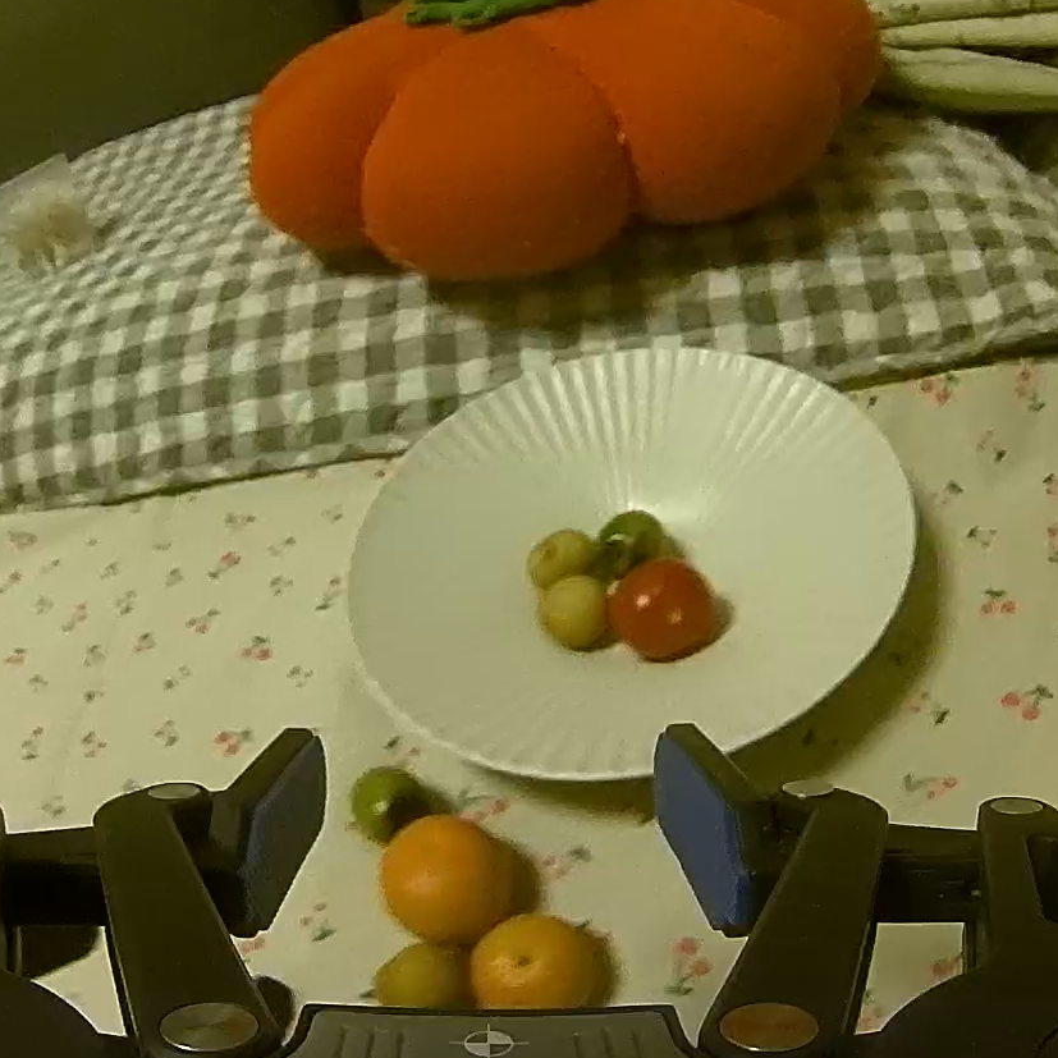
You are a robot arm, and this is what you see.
Imagine someone sliding the green fruit seen at x=429, y=976 over to the red tomato seen at x=664, y=613. Right or left, in the image? Format: JSON
Answer:
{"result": "right"}
Going by the image alone, is the red tomato seen at x=664, y=613 on the right or the left of the big orange pumpkin cushion seen at x=493, y=138? Format: JSON
Answer:
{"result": "right"}
Horizontally in the photo, is the path from the big orange pumpkin cushion seen at x=493, y=138 to the white ribbed plate seen at x=784, y=497 to the right or to the left? Format: JSON
Answer:
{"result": "right"}
In screen terms, is the big orange pumpkin cushion seen at x=493, y=138 up or down from the green fruit seen at x=429, y=976? Format: JSON
Answer:
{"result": "up"}
Is the red tomato seen at x=664, y=613 narrow enough for the jaws at an opening of 69 mm? Format: JSON
Answer:
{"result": true}
Looking at the picture, is the green fruit seen at x=429, y=976 down or up from the red tomato seen at x=664, y=613? Just say which. Format: JSON
Answer:
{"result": "down"}
The green fruit seen at x=429, y=976 stays put; to reach it, must the big orange pumpkin cushion seen at x=493, y=138 move farther from the camera or closer to it? Format: JSON
Answer:
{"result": "closer"}
